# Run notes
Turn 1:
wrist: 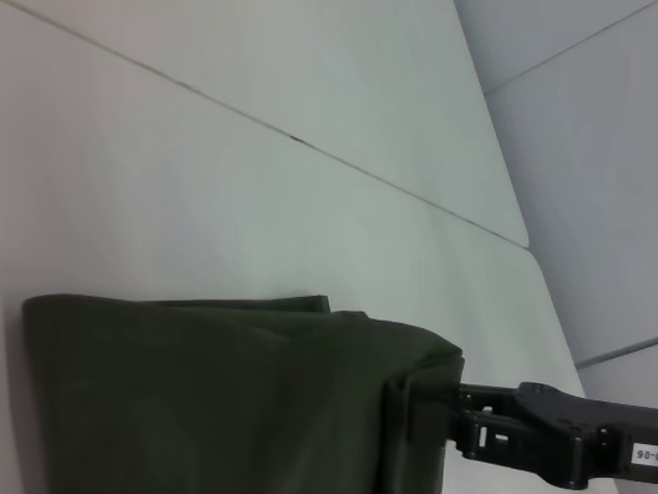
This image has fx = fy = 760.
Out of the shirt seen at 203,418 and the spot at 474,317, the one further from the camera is the spot at 474,317.
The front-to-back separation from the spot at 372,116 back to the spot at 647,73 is 0.21 m.
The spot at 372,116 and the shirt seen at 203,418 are 0.41 m apart.
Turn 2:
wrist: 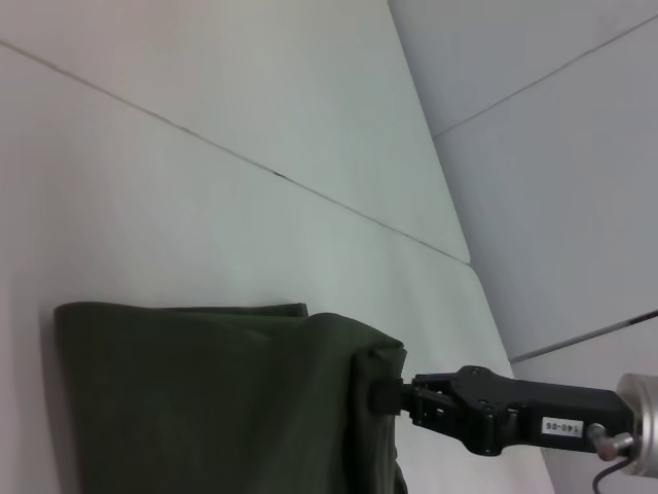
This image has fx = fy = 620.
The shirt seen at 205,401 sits 0.33 m from the camera.
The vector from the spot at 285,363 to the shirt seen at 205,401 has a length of 0.07 m.
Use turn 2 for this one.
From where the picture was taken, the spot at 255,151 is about 0.53 m away.
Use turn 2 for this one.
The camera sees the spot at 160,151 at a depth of 0.43 m.
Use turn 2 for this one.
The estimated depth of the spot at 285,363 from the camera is 0.39 m.
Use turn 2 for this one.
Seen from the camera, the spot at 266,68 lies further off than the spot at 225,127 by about 0.10 m.
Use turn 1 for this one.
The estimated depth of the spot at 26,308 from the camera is 0.31 m.
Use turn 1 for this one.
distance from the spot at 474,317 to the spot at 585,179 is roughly 0.32 m
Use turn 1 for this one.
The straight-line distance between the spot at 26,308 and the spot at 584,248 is 0.74 m.
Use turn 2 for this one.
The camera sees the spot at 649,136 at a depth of 0.84 m.
